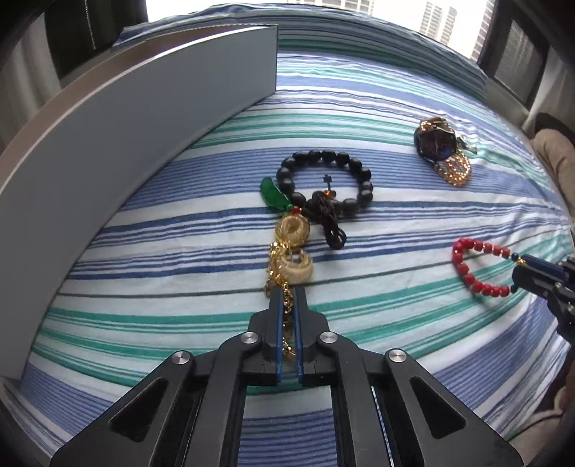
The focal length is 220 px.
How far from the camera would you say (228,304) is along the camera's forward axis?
0.397 ft

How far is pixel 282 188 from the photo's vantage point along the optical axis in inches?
6.15

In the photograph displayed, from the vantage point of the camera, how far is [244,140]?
0.19 metres

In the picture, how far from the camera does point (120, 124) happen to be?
0.362 feet

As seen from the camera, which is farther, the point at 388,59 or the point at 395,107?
the point at 388,59

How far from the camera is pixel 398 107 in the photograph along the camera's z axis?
259 mm

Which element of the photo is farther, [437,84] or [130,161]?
[437,84]

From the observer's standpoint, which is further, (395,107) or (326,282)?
(395,107)

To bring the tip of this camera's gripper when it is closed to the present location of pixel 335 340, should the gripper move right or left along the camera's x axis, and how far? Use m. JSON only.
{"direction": "right", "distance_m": 0.019}

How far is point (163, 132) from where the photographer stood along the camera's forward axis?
0.496 feet

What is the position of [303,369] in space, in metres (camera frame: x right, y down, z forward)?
(0.006, 0.046, 0.068)

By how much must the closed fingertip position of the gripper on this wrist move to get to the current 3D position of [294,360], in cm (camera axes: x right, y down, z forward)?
(0.5, 3.2, -2.3)

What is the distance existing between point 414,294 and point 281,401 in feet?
0.35

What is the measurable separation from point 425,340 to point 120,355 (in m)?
0.20

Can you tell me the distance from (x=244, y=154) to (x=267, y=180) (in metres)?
0.04

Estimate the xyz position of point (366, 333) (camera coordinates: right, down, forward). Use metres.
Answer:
(0.047, 0.056, 0.116)

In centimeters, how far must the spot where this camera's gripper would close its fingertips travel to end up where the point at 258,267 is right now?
2.3

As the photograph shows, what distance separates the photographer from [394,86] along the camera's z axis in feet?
1.02

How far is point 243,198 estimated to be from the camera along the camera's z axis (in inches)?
6.23

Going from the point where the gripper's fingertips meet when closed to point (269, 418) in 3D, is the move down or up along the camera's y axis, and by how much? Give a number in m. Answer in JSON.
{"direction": "down", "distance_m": 0.063}

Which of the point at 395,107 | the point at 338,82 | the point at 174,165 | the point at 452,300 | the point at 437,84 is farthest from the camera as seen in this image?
the point at 437,84

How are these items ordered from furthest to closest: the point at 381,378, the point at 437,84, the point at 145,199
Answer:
the point at 437,84
the point at 145,199
the point at 381,378

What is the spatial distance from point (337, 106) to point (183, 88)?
0.598ft

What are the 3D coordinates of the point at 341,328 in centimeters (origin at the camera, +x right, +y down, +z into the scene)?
(3.2, 5.2, 11.7)

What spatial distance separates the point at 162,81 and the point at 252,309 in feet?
0.58

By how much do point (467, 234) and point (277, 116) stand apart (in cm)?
22.6

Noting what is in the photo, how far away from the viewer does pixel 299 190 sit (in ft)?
0.54
